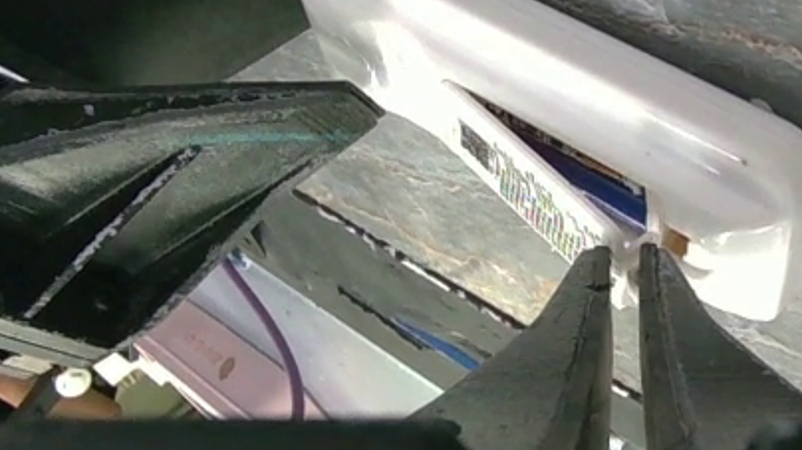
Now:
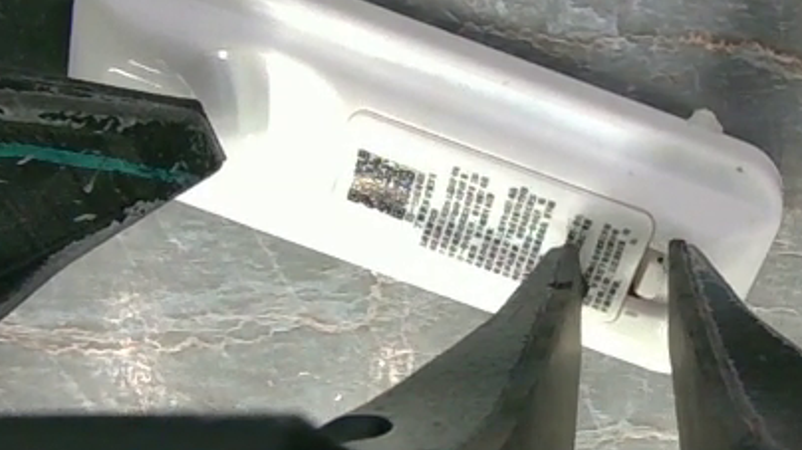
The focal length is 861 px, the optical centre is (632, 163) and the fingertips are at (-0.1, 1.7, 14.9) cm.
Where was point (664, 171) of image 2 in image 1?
[676, 157]
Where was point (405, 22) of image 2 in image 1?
out of view
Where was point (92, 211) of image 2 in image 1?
[288, 164]
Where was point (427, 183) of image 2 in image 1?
[494, 149]
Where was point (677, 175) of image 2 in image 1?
[689, 162]
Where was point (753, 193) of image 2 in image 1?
[757, 187]
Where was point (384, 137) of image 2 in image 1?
[464, 110]
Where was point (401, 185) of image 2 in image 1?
[483, 145]
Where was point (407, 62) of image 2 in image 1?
[470, 43]
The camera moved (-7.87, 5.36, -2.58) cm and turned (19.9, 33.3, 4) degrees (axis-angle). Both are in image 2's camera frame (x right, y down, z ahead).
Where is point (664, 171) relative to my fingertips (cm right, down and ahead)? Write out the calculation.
Match in image 1: (676, 157)
Lens distortion: small
Corrected for the turn = (676, 157) rotated by (-19.9, -33.3, -4) degrees = (117, 520)
Shift in x = 117 − 664 = -547 px
Pixels from centre = 117 − 632 = -515 px
Depth = (focal length × move right − pixels from centre × move ahead) / shift = (861 × (-7.87) − (-515) × (-2.58)) / (-547) = (-6776.07 − 1328.7) / (-547) = -8104.77 / (-547) = 14.8 cm
Right of the camera = (x − centre x) × depth / focal length = (664 − 632) × 14.8 / 861 = 0.6 cm
Down from the camera = (y − centre y) × depth / focal length = (171 − 163) × 14.8 / 861 = 0.1 cm
From the fingertips = (right, down, depth) − fingertips = (0.6, 0.1, 14.8) − (-0.1, 1.7, 14.9) = (0.7, -1.6, -0.1) cm
Is that point where the fingertips would close? maybe
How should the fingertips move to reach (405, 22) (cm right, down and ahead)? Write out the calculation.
Match in image 1: out of view, so can't triangulate
Depth by eye ≈ 15.0 cm
Right of the camera = (x − centre x) × depth / focal length = (405 − 632) × 15.0 / 861 = -4.0 cm
Down from the camera = (y − centre y) × depth / focal length = (22 − 163) × 15.0 / 861 = -2.5 cm
From the fingertips = (right, down, depth) − fingertips = (-4.0, -2.5, 15.0) − (-0.1, 1.7, 14.9) = (-3.9, -4.2, 0.1) cm
Is that point where the fingertips would close? no
